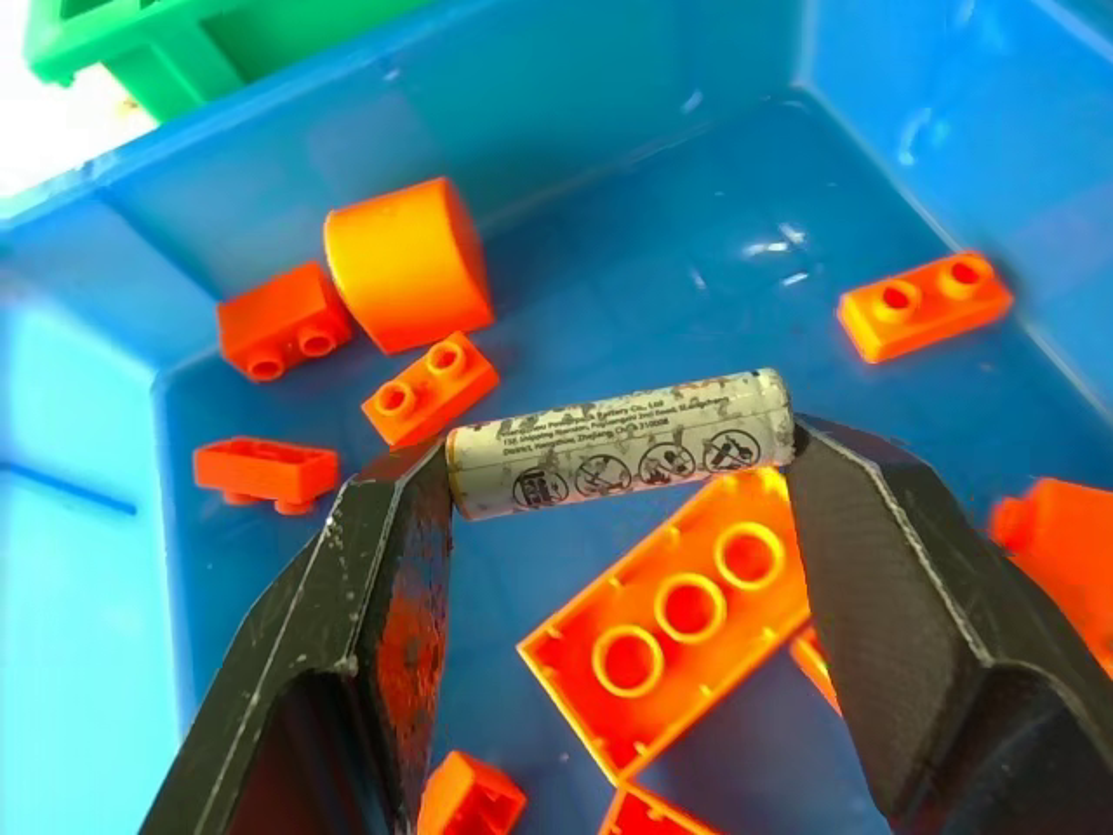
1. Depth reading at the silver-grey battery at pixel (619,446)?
95 mm.
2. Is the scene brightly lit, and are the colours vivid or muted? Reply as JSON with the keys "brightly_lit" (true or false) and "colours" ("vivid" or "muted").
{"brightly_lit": true, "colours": "vivid"}
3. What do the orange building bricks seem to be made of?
The orange building bricks seem to be made of plastic.
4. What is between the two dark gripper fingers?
A worn, pale cylindrical battery with printed text and symbols is between the gripper fingers.
